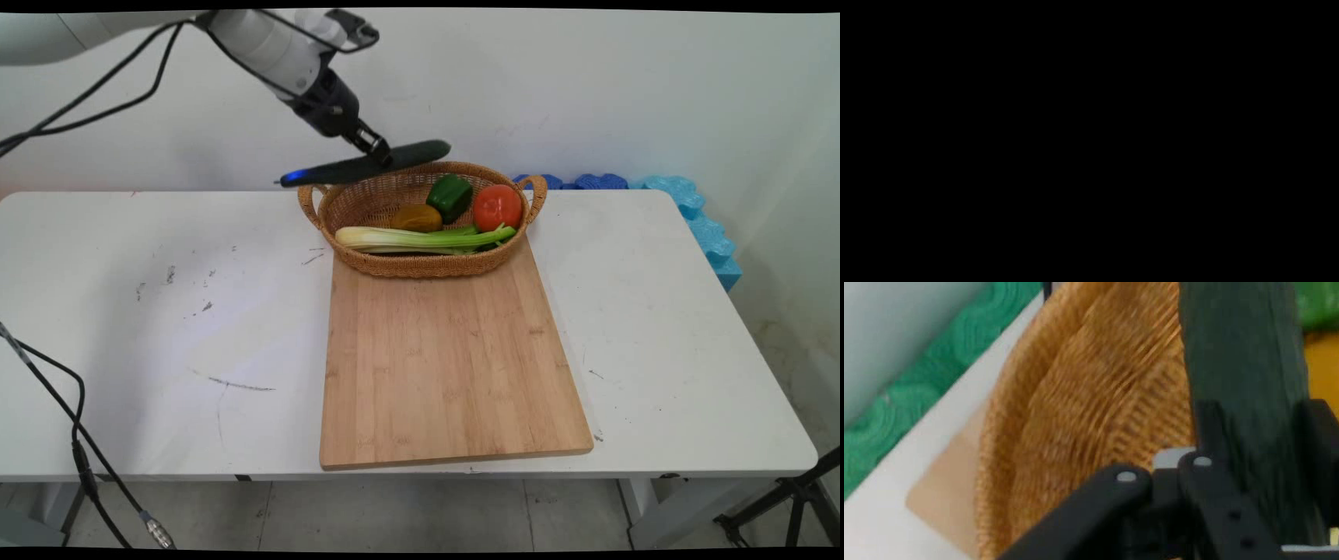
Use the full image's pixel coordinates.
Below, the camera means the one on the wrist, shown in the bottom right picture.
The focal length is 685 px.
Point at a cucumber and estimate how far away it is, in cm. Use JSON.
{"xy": [1242, 319], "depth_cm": 19.0}
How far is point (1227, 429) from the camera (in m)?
0.181
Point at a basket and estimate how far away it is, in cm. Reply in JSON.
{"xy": [1081, 397], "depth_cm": 35.0}
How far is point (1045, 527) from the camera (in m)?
0.125
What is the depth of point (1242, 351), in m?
0.187
